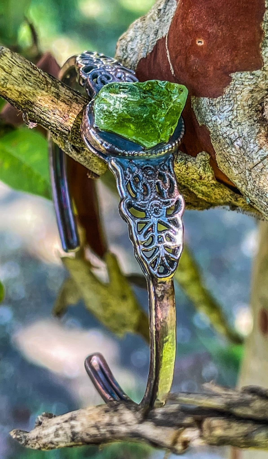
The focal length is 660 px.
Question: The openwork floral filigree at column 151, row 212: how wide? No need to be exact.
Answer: 10 mm.

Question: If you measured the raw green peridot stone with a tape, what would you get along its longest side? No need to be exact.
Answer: 15 mm.

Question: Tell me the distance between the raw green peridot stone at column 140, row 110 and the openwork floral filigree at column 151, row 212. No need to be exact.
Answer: 18 mm.

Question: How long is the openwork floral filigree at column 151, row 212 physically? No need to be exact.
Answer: 20 mm.

